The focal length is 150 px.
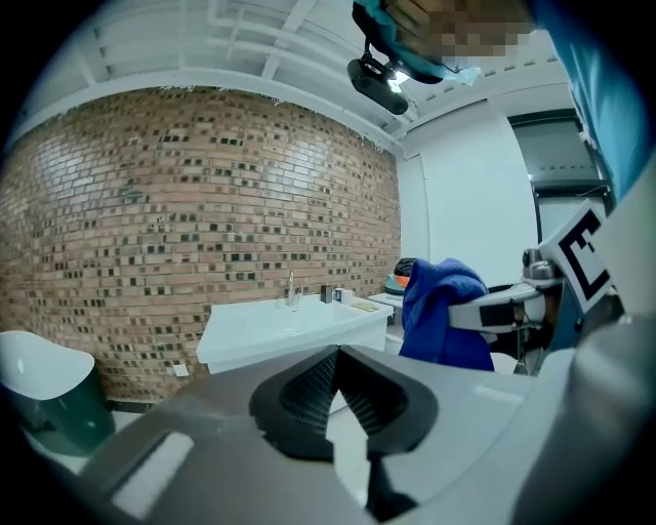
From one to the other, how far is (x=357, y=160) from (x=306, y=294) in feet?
4.468

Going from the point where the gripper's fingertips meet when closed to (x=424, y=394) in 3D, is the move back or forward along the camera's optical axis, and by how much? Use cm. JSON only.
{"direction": "back", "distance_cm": 6.6}

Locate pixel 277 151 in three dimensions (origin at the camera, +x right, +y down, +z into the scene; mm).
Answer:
(-415, -855, 949)

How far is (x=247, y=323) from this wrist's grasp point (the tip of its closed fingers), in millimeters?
773

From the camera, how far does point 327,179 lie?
1.191 metres

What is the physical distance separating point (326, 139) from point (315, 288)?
4.301 ft

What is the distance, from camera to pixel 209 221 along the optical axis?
30.35 inches

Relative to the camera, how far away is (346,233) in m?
1.322

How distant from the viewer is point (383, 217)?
5.188ft

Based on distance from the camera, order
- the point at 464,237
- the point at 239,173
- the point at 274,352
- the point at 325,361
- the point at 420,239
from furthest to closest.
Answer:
the point at 420,239, the point at 464,237, the point at 239,173, the point at 274,352, the point at 325,361

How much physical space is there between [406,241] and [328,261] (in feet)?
3.428

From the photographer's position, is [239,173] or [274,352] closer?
[274,352]

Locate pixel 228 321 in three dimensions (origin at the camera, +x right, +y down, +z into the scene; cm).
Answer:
(-54.2, 28.2, 68.2)

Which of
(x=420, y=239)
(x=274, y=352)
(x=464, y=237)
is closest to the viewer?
(x=274, y=352)

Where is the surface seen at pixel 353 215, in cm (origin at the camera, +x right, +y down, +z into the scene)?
(17.8, -46.1, 135.0)

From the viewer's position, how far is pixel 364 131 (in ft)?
4.541

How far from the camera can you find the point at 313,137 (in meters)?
1.088

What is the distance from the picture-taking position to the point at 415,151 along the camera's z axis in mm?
1469

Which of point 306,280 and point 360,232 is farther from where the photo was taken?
point 360,232

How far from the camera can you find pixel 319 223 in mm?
1176

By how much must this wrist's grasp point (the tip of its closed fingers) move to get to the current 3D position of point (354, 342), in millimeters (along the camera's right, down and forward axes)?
(107, 373, 698)

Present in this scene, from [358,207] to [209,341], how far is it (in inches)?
56.46

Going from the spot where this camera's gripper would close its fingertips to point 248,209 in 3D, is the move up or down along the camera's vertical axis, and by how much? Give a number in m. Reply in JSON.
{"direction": "up", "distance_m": 0.423}

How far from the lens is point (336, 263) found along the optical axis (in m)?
1.282

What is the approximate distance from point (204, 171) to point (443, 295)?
1.250m

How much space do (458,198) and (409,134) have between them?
3.537 ft
